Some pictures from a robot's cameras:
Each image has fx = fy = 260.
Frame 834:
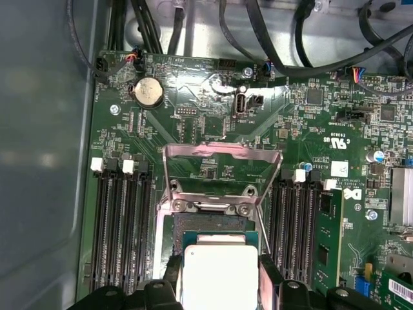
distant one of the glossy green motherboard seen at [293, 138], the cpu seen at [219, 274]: glossy green motherboard
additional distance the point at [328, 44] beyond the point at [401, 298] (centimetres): 6
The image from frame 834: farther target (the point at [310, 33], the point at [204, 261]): point at [310, 33]
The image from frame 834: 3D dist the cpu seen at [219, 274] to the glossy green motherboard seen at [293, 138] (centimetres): 11
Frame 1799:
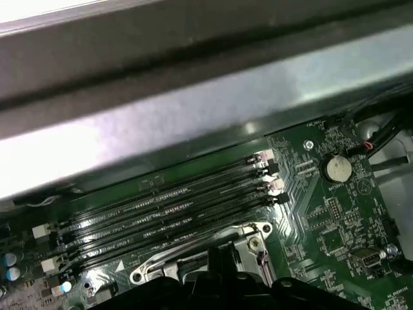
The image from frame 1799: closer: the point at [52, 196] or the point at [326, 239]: point at [52, 196]
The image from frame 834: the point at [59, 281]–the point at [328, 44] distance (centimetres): 26
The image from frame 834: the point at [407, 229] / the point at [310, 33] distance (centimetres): 17
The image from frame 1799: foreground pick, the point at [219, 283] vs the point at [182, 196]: point at [219, 283]
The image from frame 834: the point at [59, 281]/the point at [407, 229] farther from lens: point at [407, 229]
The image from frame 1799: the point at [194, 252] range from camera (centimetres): 17
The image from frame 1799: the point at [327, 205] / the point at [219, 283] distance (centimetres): 13
